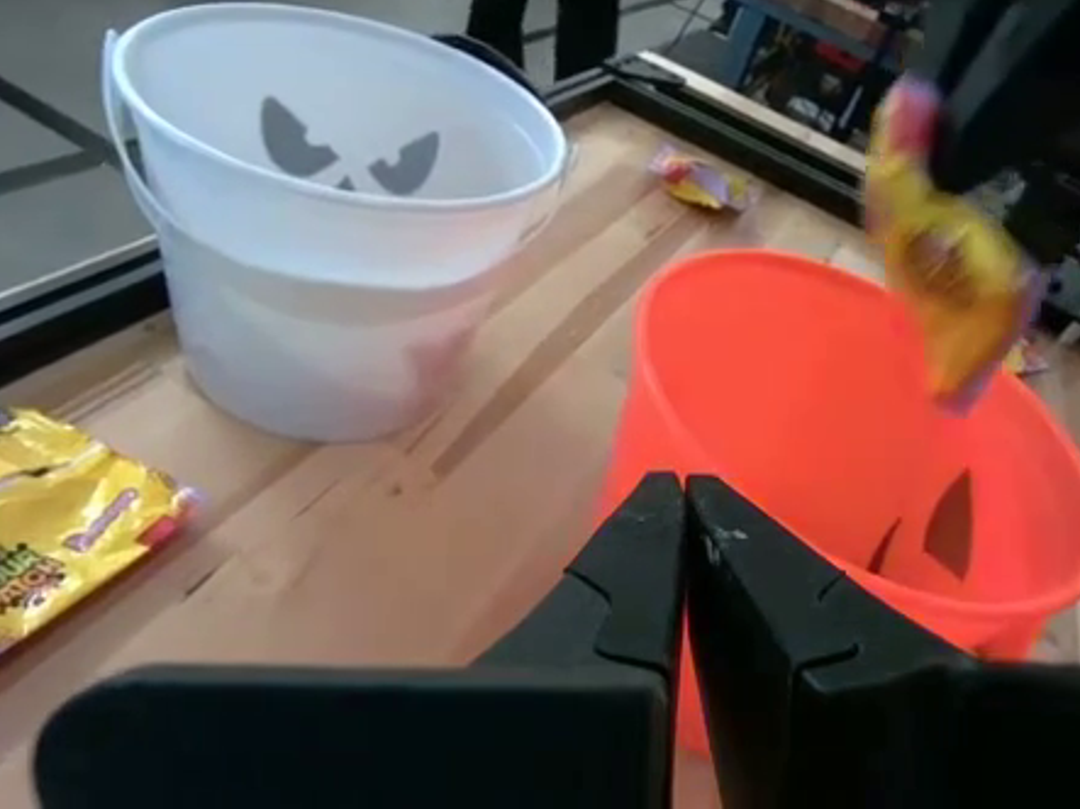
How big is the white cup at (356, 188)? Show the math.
Real span: about 16.5 cm
Edge pixels: (297, 6), (427, 405)
Apparent span = sqrt((427 - 297)^2 + (405 - 6)^2) = 420 px
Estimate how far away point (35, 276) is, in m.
1.50
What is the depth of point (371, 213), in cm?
22.3
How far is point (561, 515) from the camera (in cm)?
31.1
